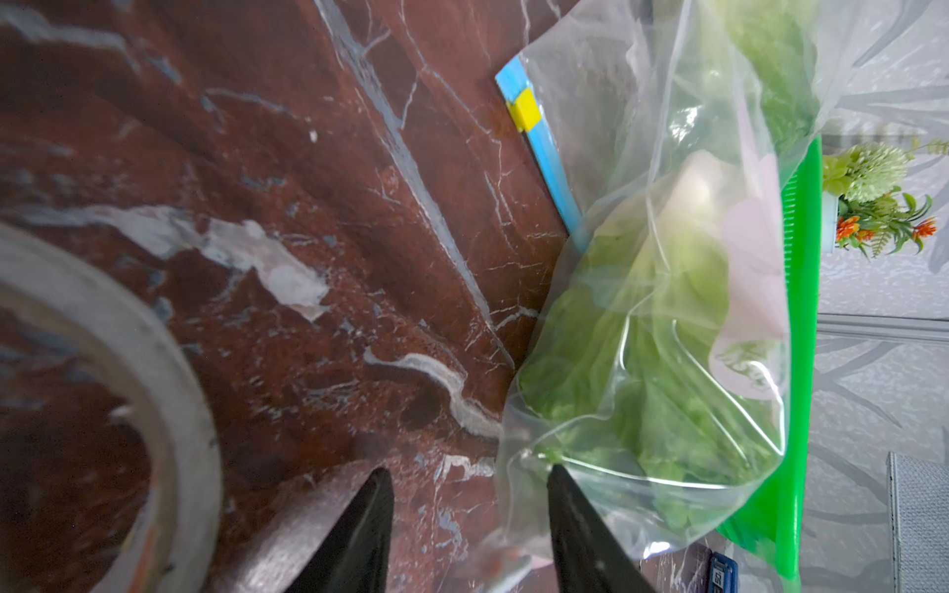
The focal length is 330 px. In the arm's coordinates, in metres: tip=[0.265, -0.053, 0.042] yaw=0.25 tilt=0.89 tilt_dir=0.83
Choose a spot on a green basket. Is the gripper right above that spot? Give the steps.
Green basket: at (762, 528)
Spot straight below the gripper: (407, 445)
Offset right in the picture ≈ 0.213 m
Offset up in the picture ≈ -0.094 m
Picture right, in the arm's axes = (cos(yaw), sin(yaw)) = (cos(0.25), sin(0.25)) = (0.969, 0.247)
Picture up, in the arm's axes = (-sin(yaw), cos(yaw)) = (-0.247, 0.969)
Move = offset right × picture right + offset up × picture up = 0.213 × (0.969, 0.247) + (-0.094) × (-0.247, 0.969) = (0.230, -0.038) m
Target = tip + move = (0.265, -0.053) + (0.230, -0.038) = (0.495, -0.091) m
Distance to move = √(0.230² + (-0.038)²) = 0.233 m
Lined up (within 0.02 m)? 0.233 ≥ 0.02, so no
